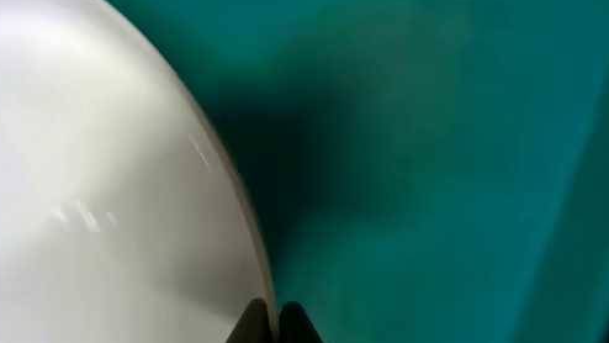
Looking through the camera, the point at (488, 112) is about 5.2 inches away.
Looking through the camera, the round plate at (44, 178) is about 4.6 inches away.
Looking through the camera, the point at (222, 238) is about 4.5 inches away.
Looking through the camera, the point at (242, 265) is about 4.4 inches away.
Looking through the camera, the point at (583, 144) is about 5.1 inches away.
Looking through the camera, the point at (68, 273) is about 4.7 inches away.
